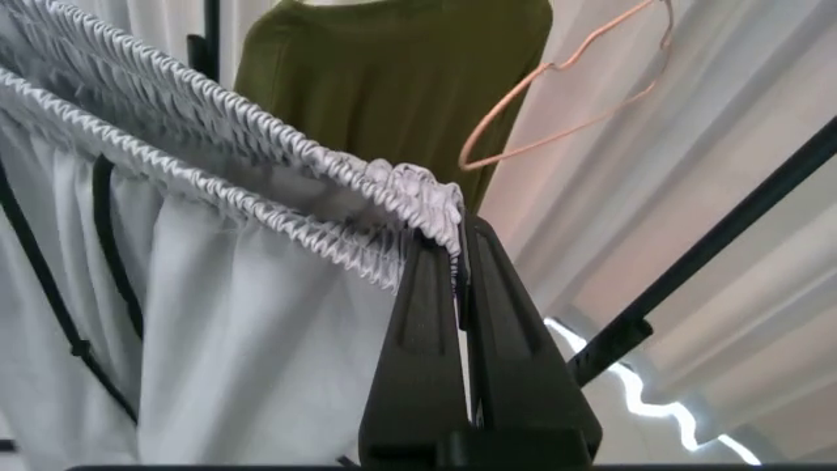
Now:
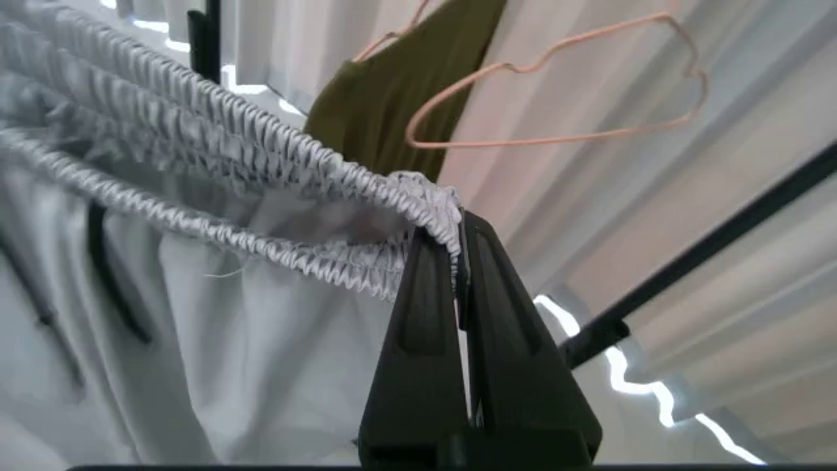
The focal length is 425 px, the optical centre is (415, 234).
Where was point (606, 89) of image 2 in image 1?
[600, 102]
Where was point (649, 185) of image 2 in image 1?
[650, 194]
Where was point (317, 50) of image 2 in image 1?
hidden
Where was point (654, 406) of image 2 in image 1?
[675, 428]
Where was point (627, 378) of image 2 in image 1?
[643, 399]
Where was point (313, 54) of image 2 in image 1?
hidden
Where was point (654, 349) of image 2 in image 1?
[669, 367]
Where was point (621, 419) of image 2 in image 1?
[642, 444]
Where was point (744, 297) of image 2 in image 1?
[758, 305]
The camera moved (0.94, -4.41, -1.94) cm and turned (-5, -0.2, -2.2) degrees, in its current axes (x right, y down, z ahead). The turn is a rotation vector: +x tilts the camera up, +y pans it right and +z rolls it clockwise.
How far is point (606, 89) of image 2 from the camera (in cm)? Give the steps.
Match in image 1: (600, 102)
Lens distortion: small
With the camera's turn undone = (600, 102) rotated by (5, 0.2, 2.2) degrees = (613, 67)
Disparity in y = 67 − 89 = -22 px
Pixels from centre = 67 − 234 = -167 px
Depth = (focal length × move down − pixels from centre × move ahead) / disparity = (425 × (-4.41) − (-167) × (-1.94)) / (-22) = (-1874.25 − 323.98) / (-22) = -2198.23 / (-22) = 99.9 cm
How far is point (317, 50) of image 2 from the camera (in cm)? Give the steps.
Match in image 1: hidden, so can't triangulate
Depth by eye ≈ 142.1 cm
